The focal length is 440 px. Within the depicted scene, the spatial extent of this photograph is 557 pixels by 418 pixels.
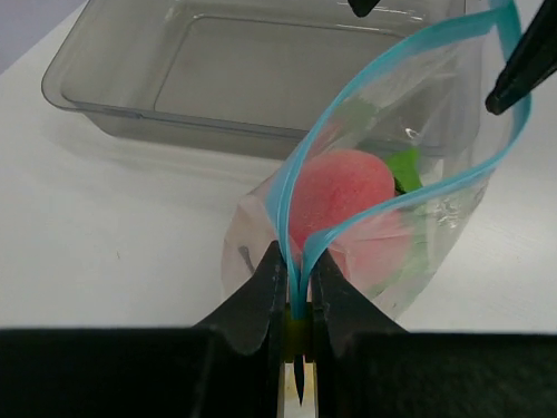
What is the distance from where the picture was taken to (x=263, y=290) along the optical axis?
101mm

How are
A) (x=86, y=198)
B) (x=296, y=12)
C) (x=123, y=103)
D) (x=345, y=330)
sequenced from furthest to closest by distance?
(x=296, y=12) > (x=123, y=103) > (x=86, y=198) > (x=345, y=330)

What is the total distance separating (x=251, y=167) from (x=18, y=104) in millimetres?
313

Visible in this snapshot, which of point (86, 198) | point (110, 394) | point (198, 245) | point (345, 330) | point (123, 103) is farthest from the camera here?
point (123, 103)

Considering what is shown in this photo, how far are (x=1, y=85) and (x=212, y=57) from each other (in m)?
0.270

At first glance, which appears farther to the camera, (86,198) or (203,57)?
(203,57)

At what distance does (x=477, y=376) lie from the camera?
0.030 m

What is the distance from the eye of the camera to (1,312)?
433 millimetres

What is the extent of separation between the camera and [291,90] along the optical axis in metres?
0.516

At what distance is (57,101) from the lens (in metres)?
0.432

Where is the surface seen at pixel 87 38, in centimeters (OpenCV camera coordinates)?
(-20.3, -18.2, 47.0)

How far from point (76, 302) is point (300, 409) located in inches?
9.23

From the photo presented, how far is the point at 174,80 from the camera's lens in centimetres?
54.2

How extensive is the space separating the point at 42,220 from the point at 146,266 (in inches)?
5.23

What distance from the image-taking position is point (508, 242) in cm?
40.6

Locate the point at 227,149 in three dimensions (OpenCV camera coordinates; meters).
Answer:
(-0.055, -0.065, 0.482)

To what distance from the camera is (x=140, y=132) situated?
1.575 ft

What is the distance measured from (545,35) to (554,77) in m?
0.441

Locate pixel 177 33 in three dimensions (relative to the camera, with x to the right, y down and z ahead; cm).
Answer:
(-13.3, -23.2, 57.7)

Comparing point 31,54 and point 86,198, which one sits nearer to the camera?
point 86,198

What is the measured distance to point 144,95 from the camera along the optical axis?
0.532m

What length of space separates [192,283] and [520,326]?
30.4 centimetres

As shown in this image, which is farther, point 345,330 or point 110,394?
point 345,330
